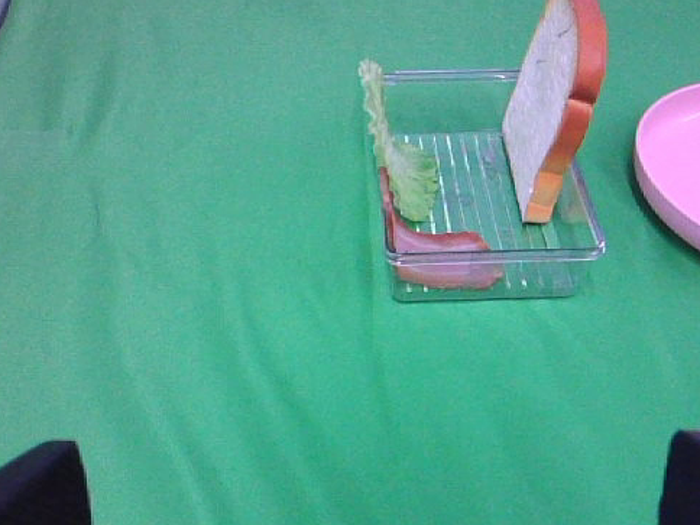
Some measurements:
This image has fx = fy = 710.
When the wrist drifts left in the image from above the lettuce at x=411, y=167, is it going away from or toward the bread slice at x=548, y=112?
away from
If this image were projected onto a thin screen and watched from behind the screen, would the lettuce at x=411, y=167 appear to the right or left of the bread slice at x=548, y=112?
right
